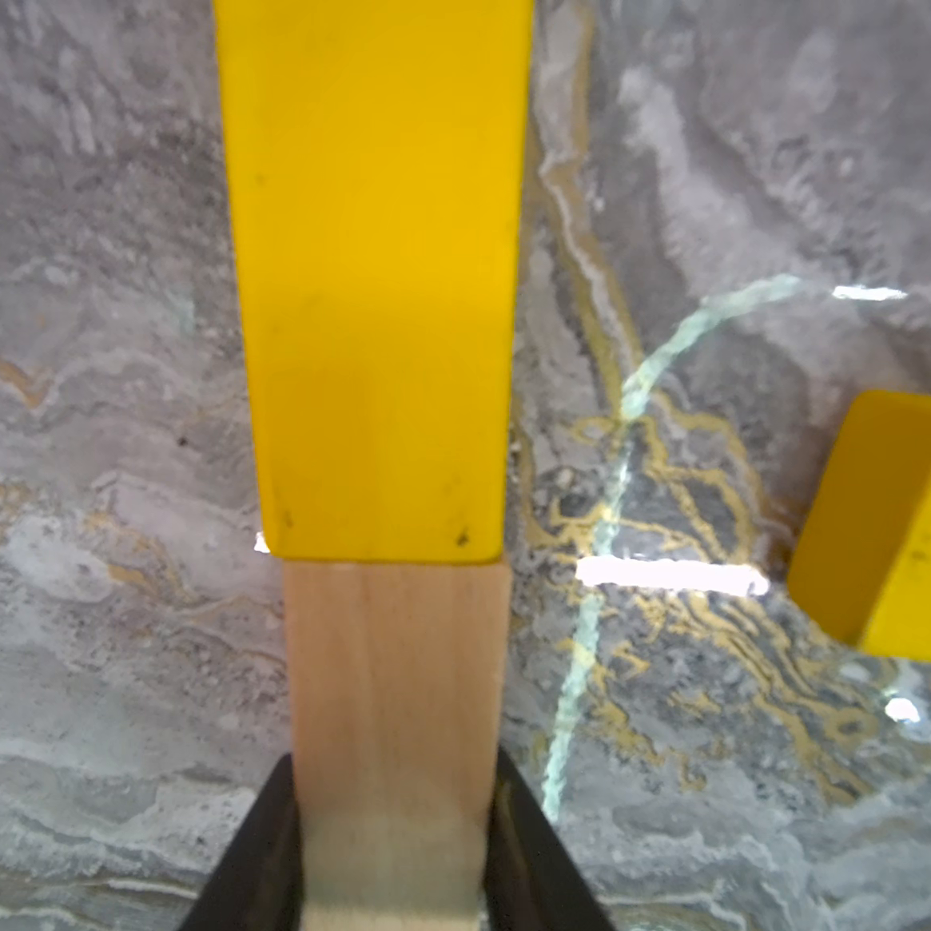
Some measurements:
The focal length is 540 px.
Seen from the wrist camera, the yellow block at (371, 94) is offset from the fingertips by 2 millimetres to the left.
